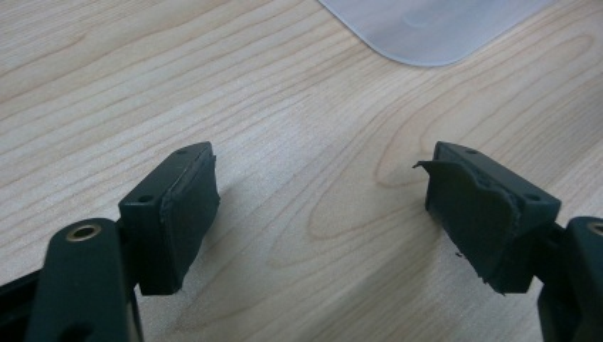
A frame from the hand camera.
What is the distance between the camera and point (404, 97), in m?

Depth: 0.126 meters.

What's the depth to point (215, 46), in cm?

Around 13.6 centimeters.

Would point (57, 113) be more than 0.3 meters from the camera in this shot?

no

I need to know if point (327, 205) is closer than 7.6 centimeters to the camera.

no

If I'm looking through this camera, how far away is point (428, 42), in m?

Its depth is about 0.138 meters.

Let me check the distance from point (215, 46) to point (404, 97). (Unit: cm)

Roughly 8.5 centimeters in a straight line.

